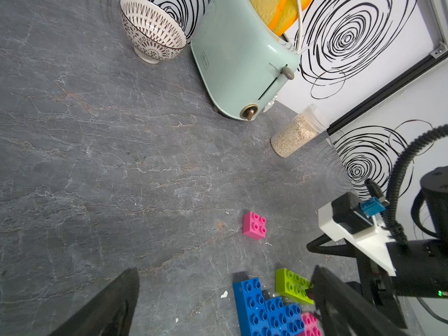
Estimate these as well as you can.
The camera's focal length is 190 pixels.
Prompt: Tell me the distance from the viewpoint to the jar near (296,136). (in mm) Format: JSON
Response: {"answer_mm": 439}

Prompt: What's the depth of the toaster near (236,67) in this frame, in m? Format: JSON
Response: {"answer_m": 0.345}

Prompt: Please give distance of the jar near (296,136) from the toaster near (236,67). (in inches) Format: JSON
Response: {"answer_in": 7.9}

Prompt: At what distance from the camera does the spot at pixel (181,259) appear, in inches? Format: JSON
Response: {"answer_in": 8.9}

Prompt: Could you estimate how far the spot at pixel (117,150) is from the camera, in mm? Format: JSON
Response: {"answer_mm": 246}

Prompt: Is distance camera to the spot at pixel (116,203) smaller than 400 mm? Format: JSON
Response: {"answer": true}

